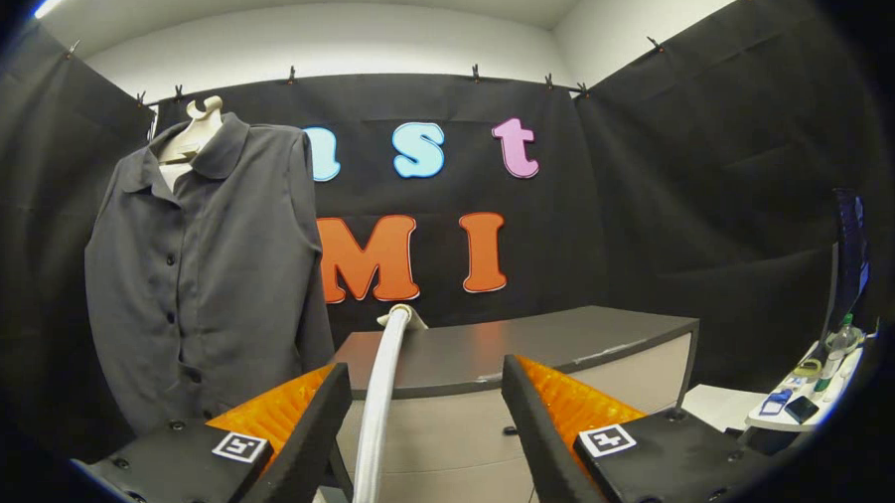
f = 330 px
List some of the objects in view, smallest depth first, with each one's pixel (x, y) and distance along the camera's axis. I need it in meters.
dark gray shirt: [206, 296], 0.374 m
beige clothes hanger: [205, 115], 0.465 m
orange letter: [386, 252], 1.105 m
light blue letter: [326, 167], 1.111 m
orange letter: [481, 229], 1.174 m
light blue letter: [418, 143], 1.182 m
pink letter: [513, 137], 1.254 m

